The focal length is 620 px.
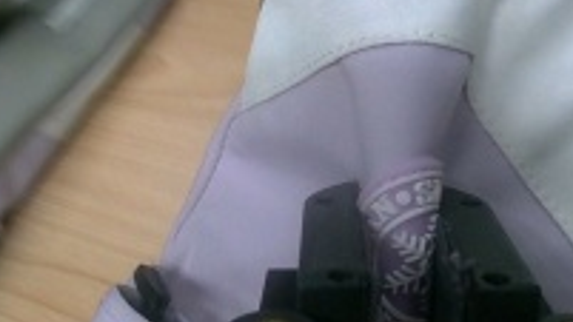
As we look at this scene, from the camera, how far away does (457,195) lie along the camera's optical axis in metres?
0.100

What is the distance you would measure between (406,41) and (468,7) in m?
0.012

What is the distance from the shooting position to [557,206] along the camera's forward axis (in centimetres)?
10.8

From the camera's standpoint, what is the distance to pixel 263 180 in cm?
12.8

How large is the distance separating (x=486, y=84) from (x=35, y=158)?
193 mm

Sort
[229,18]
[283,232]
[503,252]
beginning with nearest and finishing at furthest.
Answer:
[503,252], [283,232], [229,18]

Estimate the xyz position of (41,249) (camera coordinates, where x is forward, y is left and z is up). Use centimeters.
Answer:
(23.7, 9.1, -3.4)

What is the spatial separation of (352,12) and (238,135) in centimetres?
3.9

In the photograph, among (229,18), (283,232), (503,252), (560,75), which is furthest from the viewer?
(229,18)

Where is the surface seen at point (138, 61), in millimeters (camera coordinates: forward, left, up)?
(280, 64, 43)

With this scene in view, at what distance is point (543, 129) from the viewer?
4.18 inches

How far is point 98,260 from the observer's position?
229mm

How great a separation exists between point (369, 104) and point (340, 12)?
1.6 cm

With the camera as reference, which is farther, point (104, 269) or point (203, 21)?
point (203, 21)

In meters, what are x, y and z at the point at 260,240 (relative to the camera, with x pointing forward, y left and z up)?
(0.129, 0.005, -0.017)

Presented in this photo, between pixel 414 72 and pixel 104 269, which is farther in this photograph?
pixel 104 269

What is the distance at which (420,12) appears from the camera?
97 mm

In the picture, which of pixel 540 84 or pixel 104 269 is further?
pixel 104 269

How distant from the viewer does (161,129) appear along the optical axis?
0.257 metres

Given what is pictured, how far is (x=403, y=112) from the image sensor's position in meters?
0.096

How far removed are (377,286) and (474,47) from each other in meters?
0.042

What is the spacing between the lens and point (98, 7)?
0.275 metres

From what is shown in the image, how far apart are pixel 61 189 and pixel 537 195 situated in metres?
0.195
